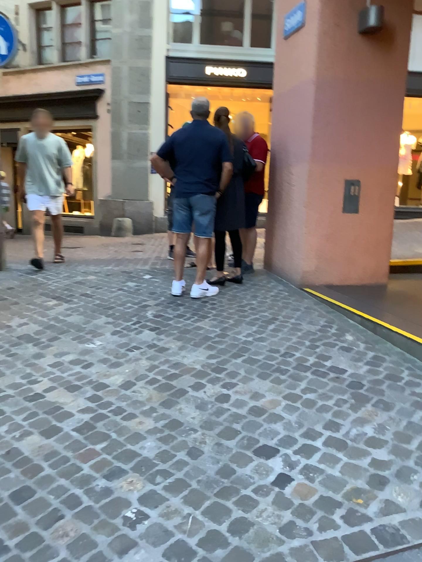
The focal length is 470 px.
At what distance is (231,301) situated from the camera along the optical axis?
3.97 m

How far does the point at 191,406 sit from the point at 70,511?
811 millimetres

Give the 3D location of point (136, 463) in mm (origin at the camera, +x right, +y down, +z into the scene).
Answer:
(-306, 781, 1944)

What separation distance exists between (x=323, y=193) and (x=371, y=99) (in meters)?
0.95

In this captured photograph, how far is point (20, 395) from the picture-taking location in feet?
8.40

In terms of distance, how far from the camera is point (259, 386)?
253 centimetres

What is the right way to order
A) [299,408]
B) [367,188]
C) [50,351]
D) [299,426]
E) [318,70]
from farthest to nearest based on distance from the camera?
[367,188] → [318,70] → [50,351] → [299,408] → [299,426]

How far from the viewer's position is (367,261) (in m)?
4.54

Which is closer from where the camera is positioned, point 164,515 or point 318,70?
point 164,515

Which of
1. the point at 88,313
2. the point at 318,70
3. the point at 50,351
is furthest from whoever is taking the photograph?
the point at 318,70

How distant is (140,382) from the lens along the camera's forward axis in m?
2.64

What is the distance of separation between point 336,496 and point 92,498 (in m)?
0.90

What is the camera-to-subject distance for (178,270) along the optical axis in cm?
431

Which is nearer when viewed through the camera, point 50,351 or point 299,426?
point 299,426

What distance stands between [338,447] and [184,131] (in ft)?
9.61

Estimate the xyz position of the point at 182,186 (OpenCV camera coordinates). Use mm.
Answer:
(-240, -765, 4070)

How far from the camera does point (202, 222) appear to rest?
4.39 metres

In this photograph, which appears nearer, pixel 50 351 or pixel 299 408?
pixel 299 408

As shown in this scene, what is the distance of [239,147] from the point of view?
15.0 feet

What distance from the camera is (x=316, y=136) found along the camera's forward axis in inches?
166

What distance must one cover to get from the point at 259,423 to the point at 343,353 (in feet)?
3.07

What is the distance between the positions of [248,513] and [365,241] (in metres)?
3.38

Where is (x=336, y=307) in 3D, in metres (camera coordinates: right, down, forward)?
(0.99, 0.26, 3.69)
